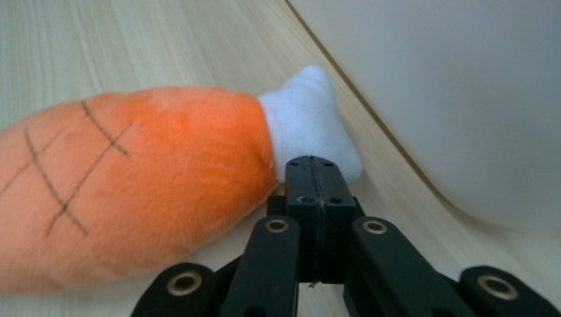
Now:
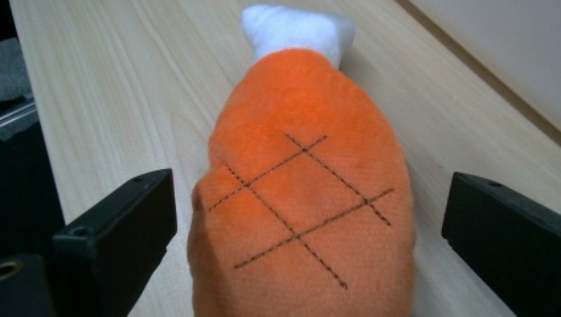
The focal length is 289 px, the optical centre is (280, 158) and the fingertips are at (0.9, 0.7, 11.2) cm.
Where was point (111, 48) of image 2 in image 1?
[35, 36]
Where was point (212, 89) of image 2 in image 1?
[116, 82]
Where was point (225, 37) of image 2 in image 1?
[143, 40]
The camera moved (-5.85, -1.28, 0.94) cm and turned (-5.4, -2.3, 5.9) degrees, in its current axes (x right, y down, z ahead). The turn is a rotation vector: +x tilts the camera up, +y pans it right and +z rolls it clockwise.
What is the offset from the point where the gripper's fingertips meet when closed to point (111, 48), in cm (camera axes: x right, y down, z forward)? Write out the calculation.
In image 1: (35, 36)
Lens distortion: small
With the camera's turn undone = (35, 36) rotated by (5.4, 2.3, -5.9) degrees = (32, 33)
Disparity in x = 32 - 111 = -79 px
Pixels from centre = 32 - 280 = -248 px
Depth = (focal length · move right - pixels from centre · move ahead) / disparity = (289 · (-5.85) - (-248) · 0.94) / (-79) = (-1690.65 - (-233.12)) / (-79) = -1457.53 / (-79) = 18.4 cm
Right of the camera = (x - centre x) · depth / focal length = (111 - 280) · 18.4 / 289 = -10.8 cm
Down from the camera = (y - centre y) · depth / focal length = (48 - 158) · 18.4 / 289 = -7.0 cm
From the fingertips = (right, down, depth) - fingertips = (-10.8, -7.0, 18.4) - (0.9, 0.7, 11.2) = (-11.7, -7.7, 7.2) cm
Between the fingers? no
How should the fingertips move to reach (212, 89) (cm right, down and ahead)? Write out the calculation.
In image 1: (116, 82)
Lens distortion: small
With the camera's turn undone = (116, 82) rotated by (5.4, 2.3, -5.9) degrees = (119, 71)
Disparity in x = 119 - 212 = -93 px
Pixels from centre = 119 - 280 = -161 px
Depth = (focal length · move right - pixels from centre · move ahead) / disparity = (289 · (-5.85) - (-161) · 0.94) / (-93) = (-1690.65 - (-151.34)) / (-93) = -1539.31 / (-93) = 16.6 cm
Right of the camera = (x - centre x) · depth / focal length = (212 - 280) · 16.6 / 289 = -3.9 cm
Down from the camera = (y - centre y) · depth / focal length = (89 - 158) · 16.6 / 289 = -4.0 cm
From the fingertips = (right, down, depth) - fingertips = (-3.9, -4.0, 16.6) - (0.9, 0.7, 11.2) = (-4.8, -4.7, 5.4) cm
Between the fingers? no
